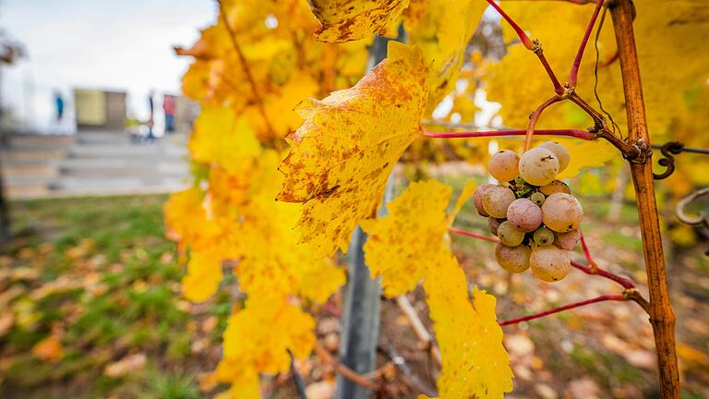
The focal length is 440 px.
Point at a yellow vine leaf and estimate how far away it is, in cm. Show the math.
Location: (352, 147)
Edges: (302, 237), (413, 47)
Apparent size = sqrt((413 - 302)^2 + (237 - 47)^2) = 220 px
Real size: about 8.5 cm
Depth = focal length * real size / apparent size = 440 * 8.5 / 220 = 17.0 cm
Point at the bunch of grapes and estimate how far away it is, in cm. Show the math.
Location: (531, 211)
Edges: (522, 154), (544, 280)
Apparent size = sqrt((544 - 522)^2 + (280 - 154)^2) = 128 px
Real size: about 5.1 cm
Depth = focal length * real size / apparent size = 440 * 5.1 / 128 = 17.5 cm
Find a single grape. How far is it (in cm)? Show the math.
Location: (538, 166)
Edges: (520, 167), (558, 165)
Apparent size = sqrt((558 - 520)^2 + (167 - 165)^2) = 38 px
Real size: about 1.4 cm
Depth = focal length * real size / apparent size = 440 * 1.4 / 38 = 16.2 cm
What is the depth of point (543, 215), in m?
0.170
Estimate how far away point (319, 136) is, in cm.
15.7
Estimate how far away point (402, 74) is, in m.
0.178
